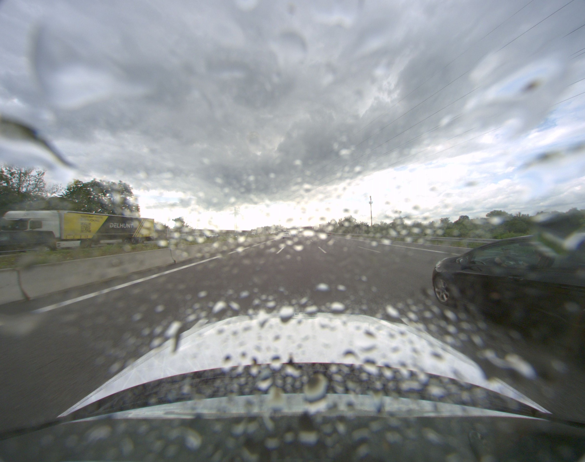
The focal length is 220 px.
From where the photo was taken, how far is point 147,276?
8065 mm

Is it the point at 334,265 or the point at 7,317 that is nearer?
the point at 7,317

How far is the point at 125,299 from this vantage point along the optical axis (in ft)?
17.1

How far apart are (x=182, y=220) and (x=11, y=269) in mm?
72491

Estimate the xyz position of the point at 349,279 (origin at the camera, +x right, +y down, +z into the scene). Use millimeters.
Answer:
(1631, 1527, 6807)

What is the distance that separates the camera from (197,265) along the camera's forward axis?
10.7 meters

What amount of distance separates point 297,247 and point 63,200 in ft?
152

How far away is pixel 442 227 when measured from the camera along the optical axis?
1262 inches

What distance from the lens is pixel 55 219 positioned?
21456 millimetres

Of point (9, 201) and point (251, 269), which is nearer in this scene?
point (251, 269)

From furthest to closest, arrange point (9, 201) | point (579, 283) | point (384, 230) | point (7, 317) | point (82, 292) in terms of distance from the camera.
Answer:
point (384, 230) → point (9, 201) → point (82, 292) → point (7, 317) → point (579, 283)

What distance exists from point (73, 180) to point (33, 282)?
4565 centimetres

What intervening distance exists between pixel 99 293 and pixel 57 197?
5118cm

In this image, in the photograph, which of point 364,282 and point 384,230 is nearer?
point 364,282

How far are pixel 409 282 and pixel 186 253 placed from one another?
11614 millimetres

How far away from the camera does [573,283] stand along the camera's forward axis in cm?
237

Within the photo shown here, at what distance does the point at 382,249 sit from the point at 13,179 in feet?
157

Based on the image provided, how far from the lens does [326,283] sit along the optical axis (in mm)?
6545

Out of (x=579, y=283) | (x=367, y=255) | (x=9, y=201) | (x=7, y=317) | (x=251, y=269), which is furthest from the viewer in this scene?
(x=9, y=201)

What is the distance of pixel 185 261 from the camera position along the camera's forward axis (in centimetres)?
1218

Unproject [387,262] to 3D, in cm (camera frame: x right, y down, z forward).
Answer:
(426, 153, 1025)

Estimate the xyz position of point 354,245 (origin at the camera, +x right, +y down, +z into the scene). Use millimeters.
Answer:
(6037, 1628, 22906)

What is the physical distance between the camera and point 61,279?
6.06m
